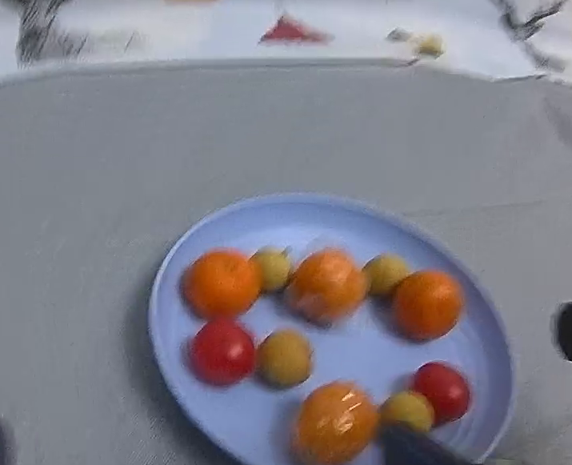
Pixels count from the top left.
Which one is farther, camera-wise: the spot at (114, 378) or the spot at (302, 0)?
The spot at (302, 0).
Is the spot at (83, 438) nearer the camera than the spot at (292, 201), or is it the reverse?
The spot at (83, 438).
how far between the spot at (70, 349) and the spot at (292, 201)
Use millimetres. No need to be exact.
161mm.
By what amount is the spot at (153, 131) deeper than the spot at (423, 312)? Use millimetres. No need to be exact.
111mm.
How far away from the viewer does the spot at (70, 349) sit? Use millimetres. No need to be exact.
282mm.
